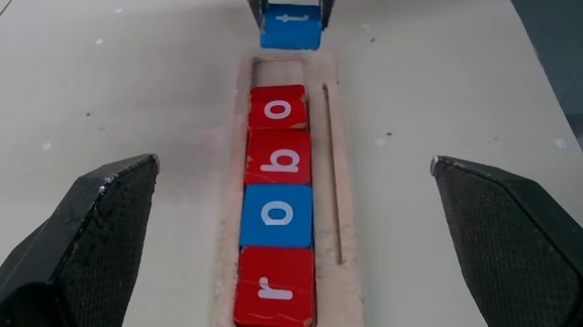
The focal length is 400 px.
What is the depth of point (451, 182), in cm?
9.4
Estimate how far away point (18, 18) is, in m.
0.299
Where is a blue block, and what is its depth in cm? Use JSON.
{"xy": [278, 210], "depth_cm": 17.1}
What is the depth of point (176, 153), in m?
0.206
